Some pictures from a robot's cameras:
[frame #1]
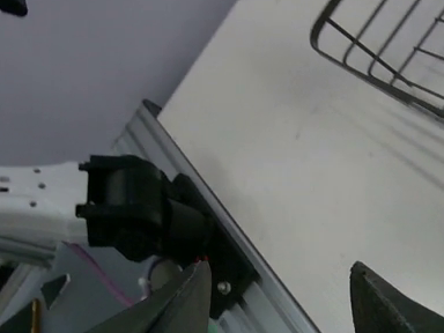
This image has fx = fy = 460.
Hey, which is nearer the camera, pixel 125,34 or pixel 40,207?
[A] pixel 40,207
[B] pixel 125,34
A
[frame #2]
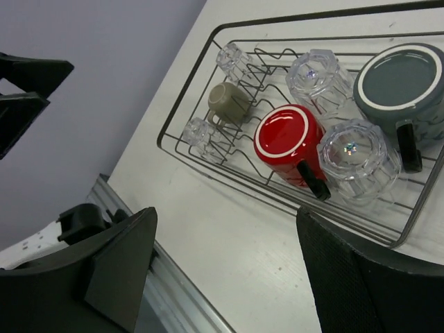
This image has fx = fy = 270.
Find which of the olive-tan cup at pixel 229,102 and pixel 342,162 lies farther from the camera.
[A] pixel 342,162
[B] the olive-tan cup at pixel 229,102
B
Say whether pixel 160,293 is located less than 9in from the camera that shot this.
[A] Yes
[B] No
B
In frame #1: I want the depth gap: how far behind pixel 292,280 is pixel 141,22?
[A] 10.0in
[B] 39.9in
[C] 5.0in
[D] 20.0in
A
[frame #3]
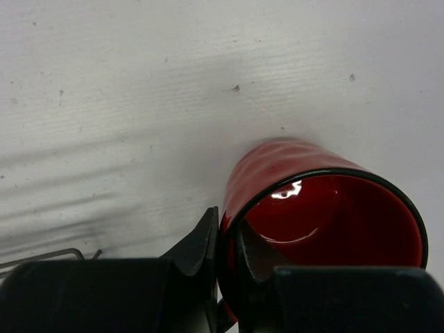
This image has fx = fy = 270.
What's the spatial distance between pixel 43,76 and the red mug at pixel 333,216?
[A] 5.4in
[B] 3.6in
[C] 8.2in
C
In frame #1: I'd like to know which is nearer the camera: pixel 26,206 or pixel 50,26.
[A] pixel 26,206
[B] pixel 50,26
A
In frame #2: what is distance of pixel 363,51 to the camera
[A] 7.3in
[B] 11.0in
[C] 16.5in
C
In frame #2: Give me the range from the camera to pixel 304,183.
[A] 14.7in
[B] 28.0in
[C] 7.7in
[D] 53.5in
A
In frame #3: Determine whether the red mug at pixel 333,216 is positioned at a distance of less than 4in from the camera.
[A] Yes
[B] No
B
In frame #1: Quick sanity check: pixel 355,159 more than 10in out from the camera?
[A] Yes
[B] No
A
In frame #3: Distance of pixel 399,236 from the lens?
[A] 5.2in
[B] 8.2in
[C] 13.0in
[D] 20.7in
A
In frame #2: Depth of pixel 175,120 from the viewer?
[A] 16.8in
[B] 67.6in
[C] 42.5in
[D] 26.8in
D
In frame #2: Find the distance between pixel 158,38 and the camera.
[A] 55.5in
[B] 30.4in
B
